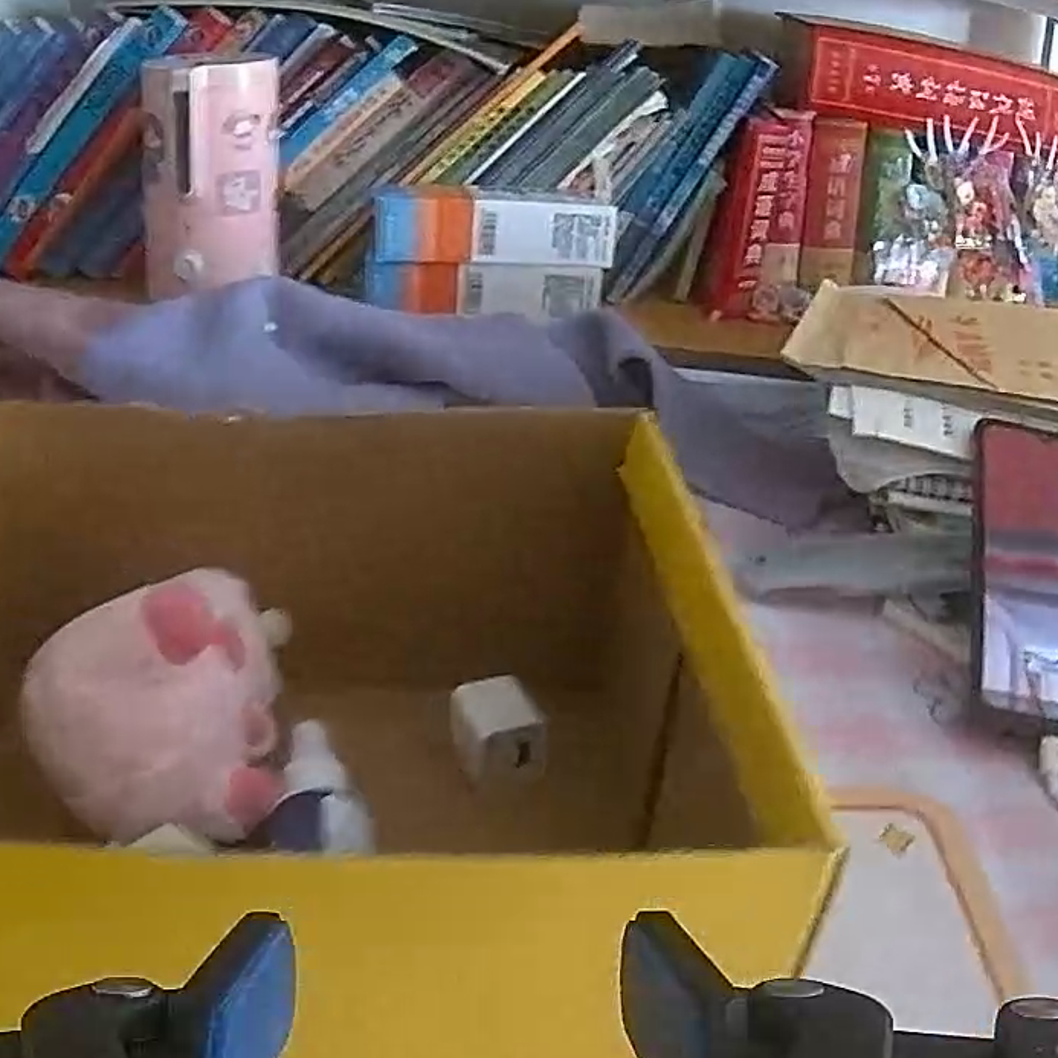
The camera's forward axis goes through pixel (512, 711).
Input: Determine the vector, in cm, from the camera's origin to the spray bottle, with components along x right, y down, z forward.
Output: [-3.8, 4.1, 33.6]
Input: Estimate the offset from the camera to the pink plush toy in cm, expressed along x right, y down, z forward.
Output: [-8.5, 1.6, 32.7]
